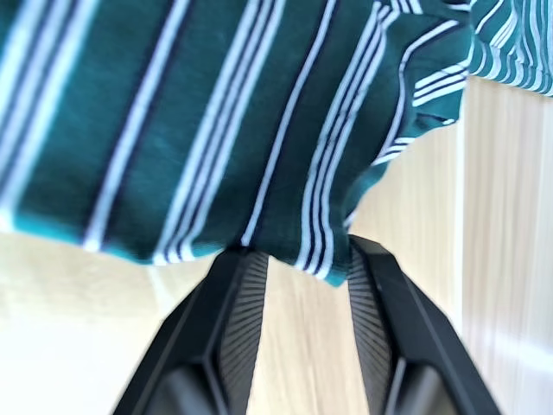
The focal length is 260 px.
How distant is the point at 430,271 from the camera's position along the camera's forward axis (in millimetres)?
173

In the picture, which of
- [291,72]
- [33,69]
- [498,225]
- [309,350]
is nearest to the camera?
[33,69]

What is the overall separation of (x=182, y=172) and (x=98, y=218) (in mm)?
26

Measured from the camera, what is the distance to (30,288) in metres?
0.074

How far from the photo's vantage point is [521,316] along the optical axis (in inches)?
10.16

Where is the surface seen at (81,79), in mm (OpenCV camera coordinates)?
(-52, -37, 67)

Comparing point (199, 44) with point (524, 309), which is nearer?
point (199, 44)

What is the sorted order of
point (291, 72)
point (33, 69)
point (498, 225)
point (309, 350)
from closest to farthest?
1. point (33, 69)
2. point (291, 72)
3. point (309, 350)
4. point (498, 225)

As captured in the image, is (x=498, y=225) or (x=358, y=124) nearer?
(x=358, y=124)

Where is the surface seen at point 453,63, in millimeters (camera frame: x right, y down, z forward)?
(76, -71, 117)

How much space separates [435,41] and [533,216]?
215 millimetres

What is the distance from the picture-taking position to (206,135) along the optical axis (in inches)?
3.23

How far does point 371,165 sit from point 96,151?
9.5 cm

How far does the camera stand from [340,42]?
9.3 cm

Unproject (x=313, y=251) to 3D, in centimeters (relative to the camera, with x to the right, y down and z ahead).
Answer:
(1.0, 0.9, 8.6)

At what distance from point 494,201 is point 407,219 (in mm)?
98

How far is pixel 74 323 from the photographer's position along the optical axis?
0.083m

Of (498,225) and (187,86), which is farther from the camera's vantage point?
(498,225)

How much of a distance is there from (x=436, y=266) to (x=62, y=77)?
20.3 centimetres

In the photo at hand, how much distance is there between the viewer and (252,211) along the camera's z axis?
0.295 feet

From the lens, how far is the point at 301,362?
0.133 m

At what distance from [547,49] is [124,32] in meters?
0.284

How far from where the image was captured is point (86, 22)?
0.212 feet
